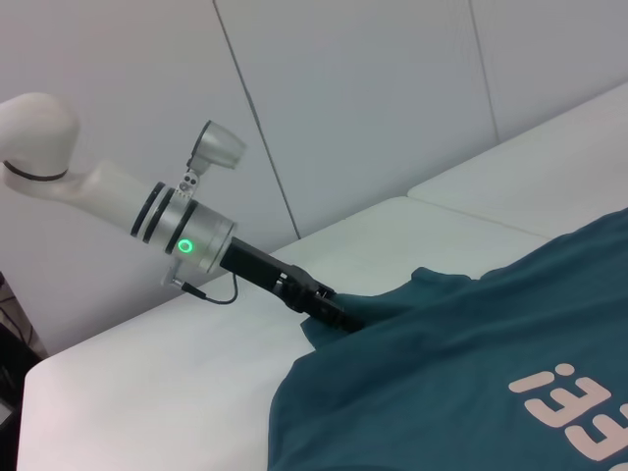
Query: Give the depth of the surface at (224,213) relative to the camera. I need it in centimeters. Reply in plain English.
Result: Measured from the camera, the surface at (224,213) is 85.7 cm away.
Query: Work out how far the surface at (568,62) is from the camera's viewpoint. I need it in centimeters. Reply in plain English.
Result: Relative to the camera, the surface at (568,62) sits at a depth of 102.7 cm.
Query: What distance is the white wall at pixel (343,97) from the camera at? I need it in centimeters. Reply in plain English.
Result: In this image, the depth of the white wall at pixel (343,97) is roughly 87.8 cm.
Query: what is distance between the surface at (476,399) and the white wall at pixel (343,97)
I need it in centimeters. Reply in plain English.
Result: The distance separating the surface at (476,399) and the white wall at pixel (343,97) is roughly 54.6 cm.
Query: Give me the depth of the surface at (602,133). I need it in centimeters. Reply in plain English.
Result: The distance from the camera to the surface at (602,133) is 88.3 cm.
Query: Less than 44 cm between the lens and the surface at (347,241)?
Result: No.
